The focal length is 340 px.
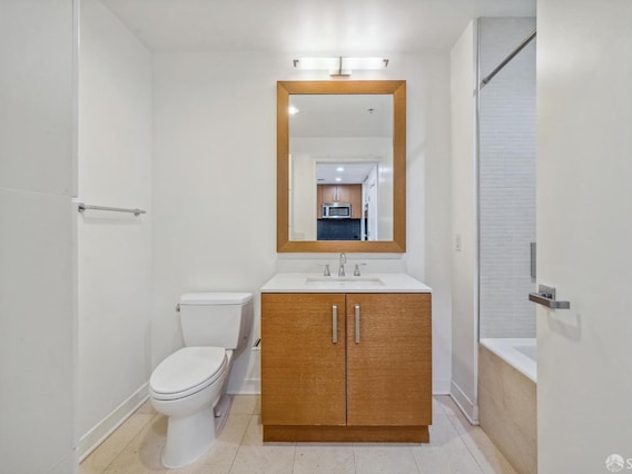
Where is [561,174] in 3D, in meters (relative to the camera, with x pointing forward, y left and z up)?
(1.03, -0.75, 0.19)

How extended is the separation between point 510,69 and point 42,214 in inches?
87.1

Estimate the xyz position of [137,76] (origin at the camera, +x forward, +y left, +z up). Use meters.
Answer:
(2.15, 1.11, 1.00)

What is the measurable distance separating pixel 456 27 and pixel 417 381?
200 cm

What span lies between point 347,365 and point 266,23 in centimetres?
194

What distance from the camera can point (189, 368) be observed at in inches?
67.0

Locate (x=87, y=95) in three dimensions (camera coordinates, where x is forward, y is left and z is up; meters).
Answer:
(1.73, 1.14, 0.71)

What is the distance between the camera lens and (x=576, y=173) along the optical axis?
3.15 feet

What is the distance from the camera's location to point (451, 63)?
2233mm

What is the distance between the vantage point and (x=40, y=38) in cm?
43

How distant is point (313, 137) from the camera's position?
7.39ft

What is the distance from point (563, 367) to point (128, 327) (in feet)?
7.07

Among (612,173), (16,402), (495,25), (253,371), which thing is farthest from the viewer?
(253,371)

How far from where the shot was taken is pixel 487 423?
1.79 metres

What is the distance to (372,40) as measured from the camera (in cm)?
212

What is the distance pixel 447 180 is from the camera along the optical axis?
2.26 m

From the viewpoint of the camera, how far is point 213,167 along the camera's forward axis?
230cm

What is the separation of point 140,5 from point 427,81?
5.72 ft

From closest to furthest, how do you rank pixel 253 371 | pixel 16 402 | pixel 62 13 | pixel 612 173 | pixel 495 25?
pixel 16 402 < pixel 62 13 < pixel 612 173 < pixel 495 25 < pixel 253 371

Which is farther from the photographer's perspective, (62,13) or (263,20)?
(263,20)

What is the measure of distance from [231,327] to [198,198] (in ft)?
2.92

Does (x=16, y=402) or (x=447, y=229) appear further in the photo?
(x=447, y=229)

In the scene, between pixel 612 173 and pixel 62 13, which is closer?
pixel 62 13
